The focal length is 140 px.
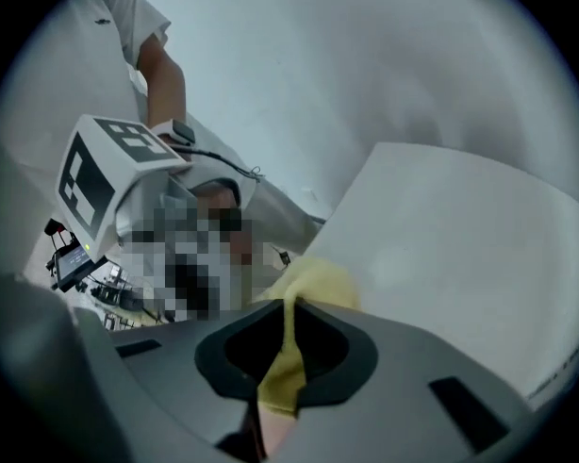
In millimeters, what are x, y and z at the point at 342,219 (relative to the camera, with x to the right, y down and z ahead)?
(83, -19, 213)

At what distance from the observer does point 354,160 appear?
0.53m

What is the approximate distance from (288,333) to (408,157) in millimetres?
322

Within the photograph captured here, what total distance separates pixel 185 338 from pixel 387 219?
228mm

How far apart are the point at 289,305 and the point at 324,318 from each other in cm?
3.8

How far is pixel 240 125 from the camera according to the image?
711 mm

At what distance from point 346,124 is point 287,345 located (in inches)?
24.87

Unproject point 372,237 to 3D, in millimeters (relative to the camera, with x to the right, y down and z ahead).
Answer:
(109, 8, 173)

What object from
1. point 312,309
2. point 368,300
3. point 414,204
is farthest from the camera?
point 414,204

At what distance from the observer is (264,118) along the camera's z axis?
598 millimetres

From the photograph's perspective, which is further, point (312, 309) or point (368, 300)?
point (368, 300)

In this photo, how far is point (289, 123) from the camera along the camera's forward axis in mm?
555

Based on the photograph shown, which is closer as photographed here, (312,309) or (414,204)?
(312,309)

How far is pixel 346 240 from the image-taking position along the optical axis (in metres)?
0.19

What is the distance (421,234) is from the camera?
13.7 cm

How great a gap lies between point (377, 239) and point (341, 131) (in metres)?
0.50

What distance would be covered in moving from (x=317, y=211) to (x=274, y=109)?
621 millimetres

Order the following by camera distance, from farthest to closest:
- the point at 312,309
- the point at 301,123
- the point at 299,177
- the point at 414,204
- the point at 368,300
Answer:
the point at 299,177
the point at 301,123
the point at 414,204
the point at 368,300
the point at 312,309

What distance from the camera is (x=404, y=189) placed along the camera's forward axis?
6.99 inches

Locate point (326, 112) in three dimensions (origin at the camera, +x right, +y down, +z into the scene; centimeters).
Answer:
(14.1, -44.9, 43.8)

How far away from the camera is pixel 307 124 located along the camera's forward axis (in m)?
0.52

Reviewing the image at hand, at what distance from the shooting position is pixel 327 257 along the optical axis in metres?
0.19

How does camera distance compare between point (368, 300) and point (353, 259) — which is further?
point (353, 259)
